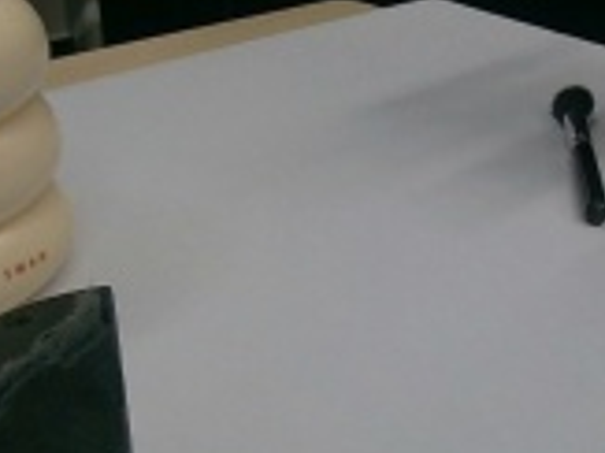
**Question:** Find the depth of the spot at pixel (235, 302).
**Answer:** 30.4 centimetres

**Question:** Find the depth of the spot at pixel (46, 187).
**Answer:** 30.1 centimetres

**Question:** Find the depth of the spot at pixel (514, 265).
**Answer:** 33.0 centimetres

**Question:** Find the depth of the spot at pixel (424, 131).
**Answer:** 44.6 centimetres

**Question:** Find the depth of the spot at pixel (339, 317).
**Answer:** 29.8 centimetres

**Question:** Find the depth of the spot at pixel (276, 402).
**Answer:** 25.7 centimetres

